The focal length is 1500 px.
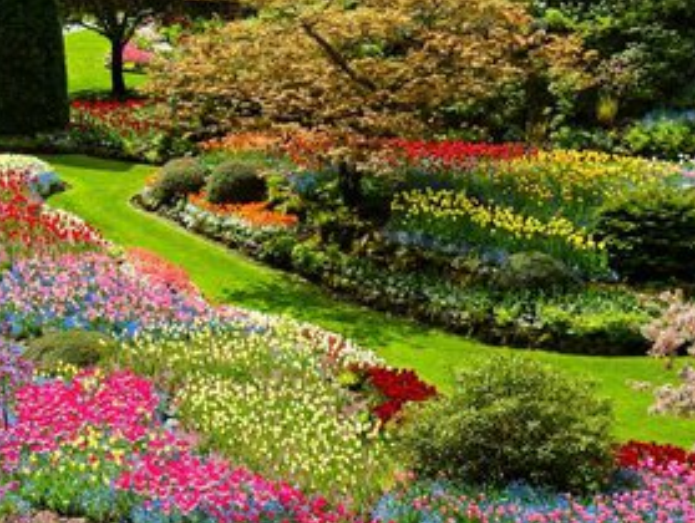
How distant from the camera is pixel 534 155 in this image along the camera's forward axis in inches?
973

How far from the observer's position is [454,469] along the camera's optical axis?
1413 centimetres

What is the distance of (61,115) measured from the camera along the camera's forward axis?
30.5m

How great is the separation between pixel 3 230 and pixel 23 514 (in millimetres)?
8410

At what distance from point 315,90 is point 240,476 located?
1025cm

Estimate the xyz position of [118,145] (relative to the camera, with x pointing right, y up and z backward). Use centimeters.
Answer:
(-458, 230, -3037)

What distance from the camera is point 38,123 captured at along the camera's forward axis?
30118mm

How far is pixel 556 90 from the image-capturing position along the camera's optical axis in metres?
30.1

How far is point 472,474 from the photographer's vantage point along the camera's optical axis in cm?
1406

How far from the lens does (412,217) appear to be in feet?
74.1

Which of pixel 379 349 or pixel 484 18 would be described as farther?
pixel 484 18

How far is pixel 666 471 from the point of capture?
47.0 feet

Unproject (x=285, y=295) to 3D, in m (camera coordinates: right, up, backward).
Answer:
(-0.89, -0.49, -21.62)

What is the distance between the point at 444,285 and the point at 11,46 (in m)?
12.4

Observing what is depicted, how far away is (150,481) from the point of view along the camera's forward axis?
45.3 feet

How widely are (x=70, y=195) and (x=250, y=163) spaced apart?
10.7 ft

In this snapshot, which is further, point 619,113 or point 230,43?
point 619,113

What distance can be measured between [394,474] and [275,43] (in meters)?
10.3

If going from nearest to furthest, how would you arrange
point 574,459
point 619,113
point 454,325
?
point 574,459
point 454,325
point 619,113

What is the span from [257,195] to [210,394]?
33.0 ft

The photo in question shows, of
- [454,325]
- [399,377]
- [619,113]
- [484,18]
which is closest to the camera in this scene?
[399,377]

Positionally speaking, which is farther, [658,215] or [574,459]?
[658,215]

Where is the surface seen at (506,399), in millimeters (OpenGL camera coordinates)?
(1506, -1304, -14089)
